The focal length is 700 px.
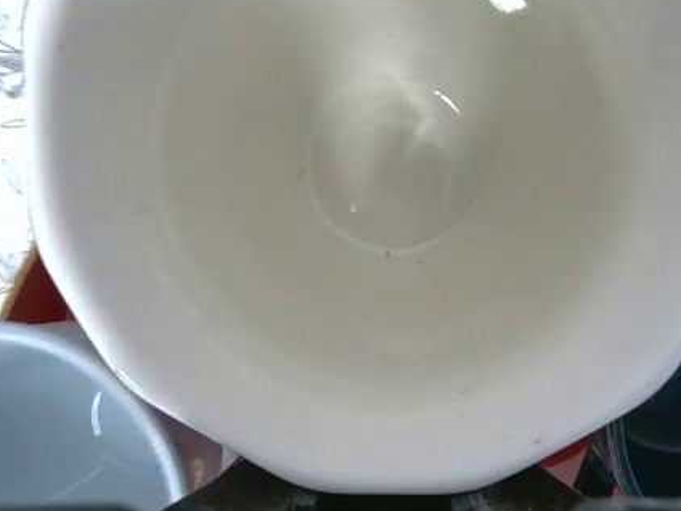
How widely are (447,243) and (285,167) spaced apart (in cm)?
2.5

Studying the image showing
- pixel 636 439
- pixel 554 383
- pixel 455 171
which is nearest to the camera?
pixel 554 383

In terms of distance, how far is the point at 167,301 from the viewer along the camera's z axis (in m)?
0.084

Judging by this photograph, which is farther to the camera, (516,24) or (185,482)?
(185,482)

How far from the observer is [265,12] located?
88 millimetres

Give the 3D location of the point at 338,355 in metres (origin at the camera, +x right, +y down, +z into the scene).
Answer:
(0.000, 0.013, 0.086)

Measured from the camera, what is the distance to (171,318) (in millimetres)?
83

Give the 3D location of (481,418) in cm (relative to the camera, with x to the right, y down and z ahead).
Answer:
(1.7, 1.9, 7.9)

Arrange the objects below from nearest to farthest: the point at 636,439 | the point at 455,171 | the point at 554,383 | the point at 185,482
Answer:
1. the point at 554,383
2. the point at 455,171
3. the point at 185,482
4. the point at 636,439

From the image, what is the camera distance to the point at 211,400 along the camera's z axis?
8.1cm

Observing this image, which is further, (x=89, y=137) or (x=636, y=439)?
(x=636, y=439)

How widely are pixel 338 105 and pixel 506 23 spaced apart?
26 millimetres

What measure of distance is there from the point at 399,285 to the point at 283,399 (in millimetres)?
23

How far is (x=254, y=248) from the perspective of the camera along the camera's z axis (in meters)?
0.092

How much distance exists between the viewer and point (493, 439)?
0.078 metres

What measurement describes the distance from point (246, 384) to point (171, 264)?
0.056ft

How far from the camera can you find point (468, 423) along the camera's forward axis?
79 mm

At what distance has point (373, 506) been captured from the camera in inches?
3.61

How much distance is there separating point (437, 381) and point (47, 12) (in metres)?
0.059

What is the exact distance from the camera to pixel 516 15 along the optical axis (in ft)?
0.282

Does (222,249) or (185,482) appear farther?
(185,482)

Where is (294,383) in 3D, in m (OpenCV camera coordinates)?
(-0.005, 0.015, 0.083)
